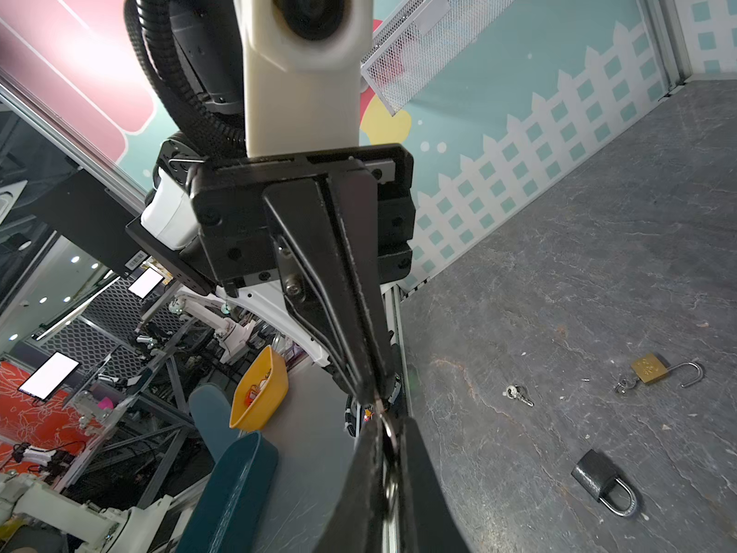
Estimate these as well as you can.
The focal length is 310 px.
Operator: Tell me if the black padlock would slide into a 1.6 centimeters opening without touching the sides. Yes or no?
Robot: No.
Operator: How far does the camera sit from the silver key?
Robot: Approx. 41.2 centimeters.
